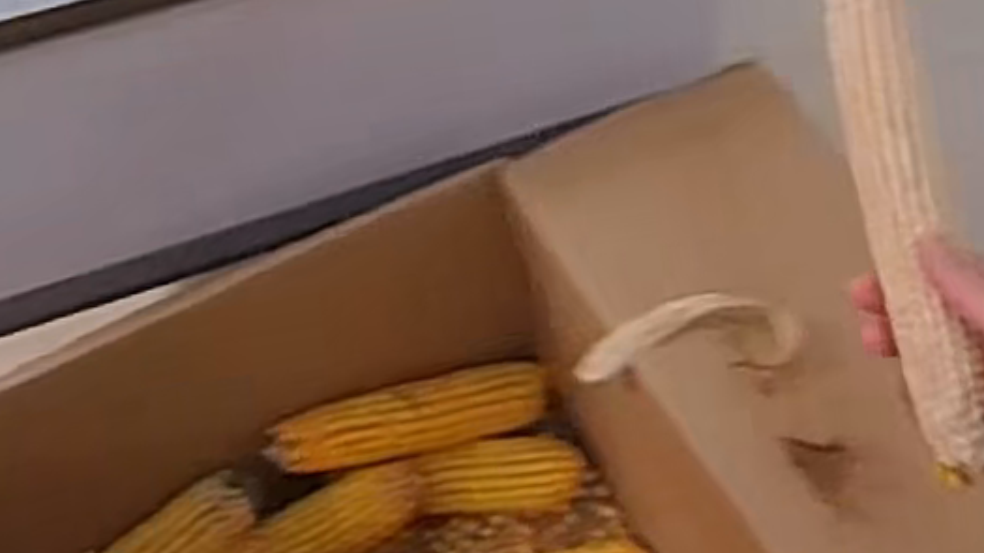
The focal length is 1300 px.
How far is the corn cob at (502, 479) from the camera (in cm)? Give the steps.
Endpoints: (418, 485), (588, 469)
True size ≈ 12.6 cm
Apparent size = √((588 - 418)² + (485 - 469)²) = 171 px
Depth = focal length × true size / apparent size = 1300 × 12.6 / 171 = 95.8 cm
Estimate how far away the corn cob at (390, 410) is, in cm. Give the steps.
Endpoints: (265, 454), (551, 385)
True size ≈ 21.6 cm
Apparent size = √((551 - 265)² + (454 - 385)²) = 294 px
Depth = focal length × true size / apparent size = 1300 × 21.6 / 294 = 95.5 cm
